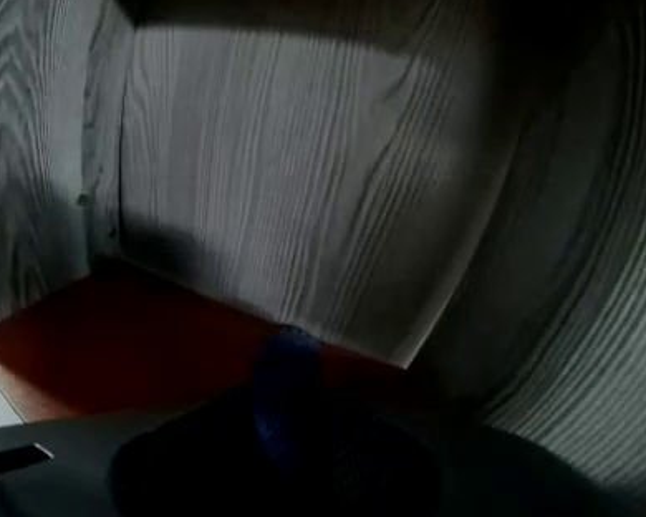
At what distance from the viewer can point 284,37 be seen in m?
0.105

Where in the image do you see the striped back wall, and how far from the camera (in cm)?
[297, 164], 13.3 cm

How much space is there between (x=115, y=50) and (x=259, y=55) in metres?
0.100

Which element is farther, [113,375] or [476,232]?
[476,232]

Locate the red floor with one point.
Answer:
[133, 337]

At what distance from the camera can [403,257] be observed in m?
0.144

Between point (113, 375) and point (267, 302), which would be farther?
point (267, 302)

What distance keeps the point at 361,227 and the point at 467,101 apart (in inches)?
3.42

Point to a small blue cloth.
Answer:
(284, 370)

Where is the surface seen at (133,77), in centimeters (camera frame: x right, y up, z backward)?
(-12.3, 12.5, -11.6)

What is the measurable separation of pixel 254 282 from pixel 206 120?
11.0 centimetres

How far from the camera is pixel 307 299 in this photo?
16.5 centimetres

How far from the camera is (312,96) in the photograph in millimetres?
117

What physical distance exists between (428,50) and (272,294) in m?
0.169

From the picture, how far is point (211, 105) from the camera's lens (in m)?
0.123

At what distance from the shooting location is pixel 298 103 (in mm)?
120

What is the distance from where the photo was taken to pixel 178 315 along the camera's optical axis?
0.480 feet

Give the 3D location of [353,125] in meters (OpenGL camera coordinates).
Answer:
(0.017, 0.068, -0.121)

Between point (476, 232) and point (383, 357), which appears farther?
point (383, 357)

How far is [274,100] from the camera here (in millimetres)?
120
